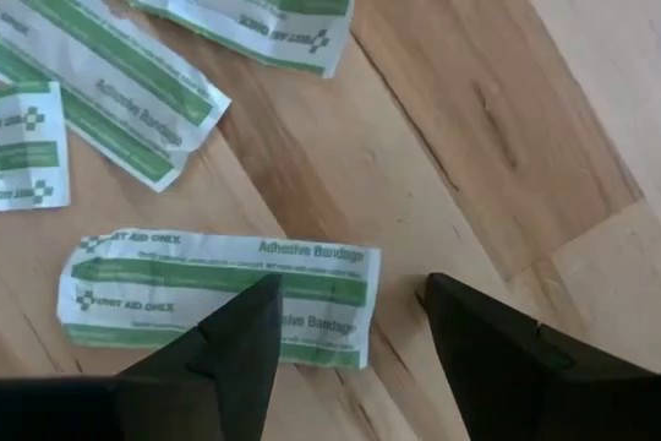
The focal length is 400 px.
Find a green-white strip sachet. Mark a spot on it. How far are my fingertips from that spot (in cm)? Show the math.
Where the fingertips would meet: pixel (362, 287), depth ≈ 10.9 cm
Green-white strip sachet: pixel (148, 279), depth ≈ 11.1 cm
Forward = object depth - fingertip depth = 11.1 - 10.9 = 0.2 cm
Right of the fingertips ≈ -5.9 cm
Down from the fingertips ≈ -0.2 cm
Straight-line distance = √(forward² + right² + down²) = √(0.2² + (-5.9)² + (-0.2)²) = 5.9 cm
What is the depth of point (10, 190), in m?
0.109
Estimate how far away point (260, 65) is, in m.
0.105
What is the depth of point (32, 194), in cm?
10.9
